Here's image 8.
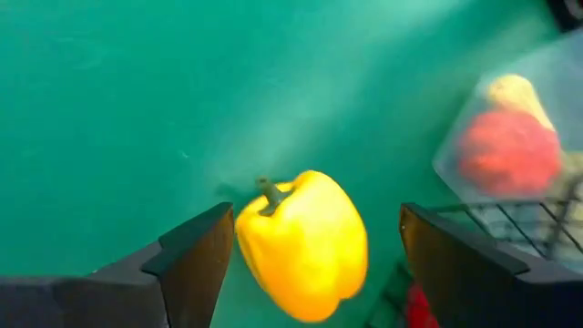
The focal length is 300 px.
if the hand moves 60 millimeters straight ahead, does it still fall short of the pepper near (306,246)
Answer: no
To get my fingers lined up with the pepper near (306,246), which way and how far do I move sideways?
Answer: left: 4 millimeters
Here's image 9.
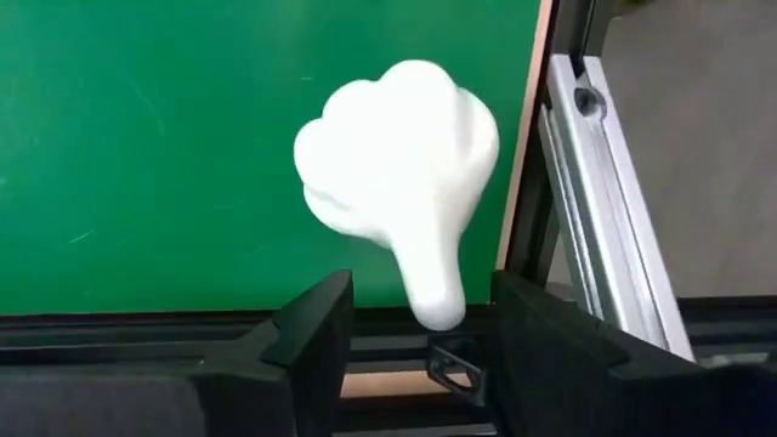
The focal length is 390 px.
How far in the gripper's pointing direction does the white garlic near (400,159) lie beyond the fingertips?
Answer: 14 millimeters
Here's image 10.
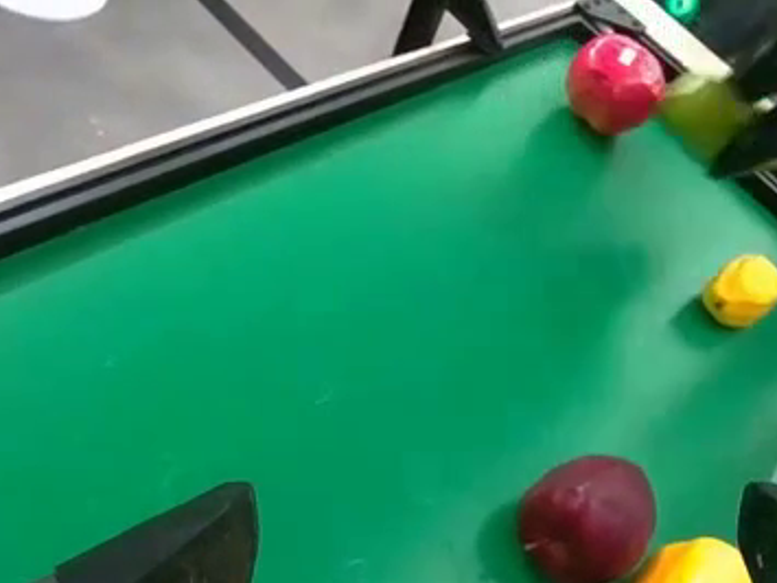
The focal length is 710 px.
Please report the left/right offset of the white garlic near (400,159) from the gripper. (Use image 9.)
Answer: left: 7 millimeters
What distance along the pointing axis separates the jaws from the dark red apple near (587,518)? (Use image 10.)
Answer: 209 millimeters
